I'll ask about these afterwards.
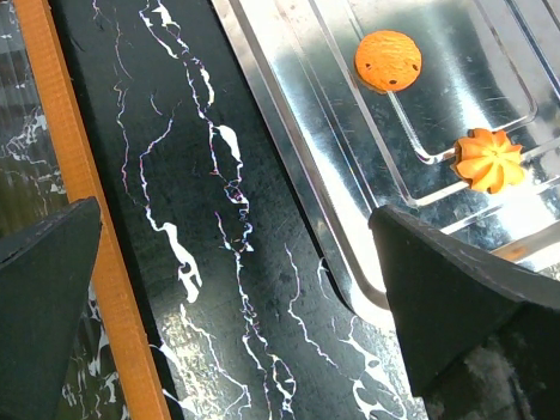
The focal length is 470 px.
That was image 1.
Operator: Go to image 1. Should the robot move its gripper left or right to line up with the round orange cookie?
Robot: Right
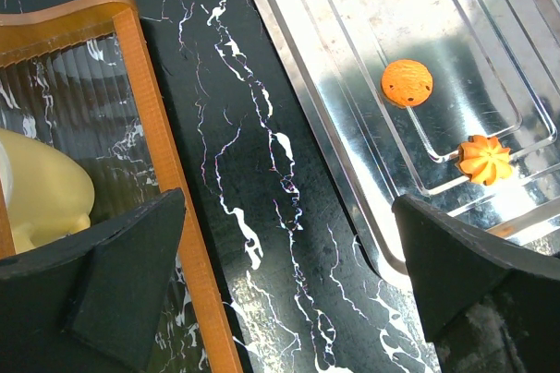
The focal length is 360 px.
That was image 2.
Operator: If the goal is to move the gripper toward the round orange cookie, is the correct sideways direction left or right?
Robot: Right
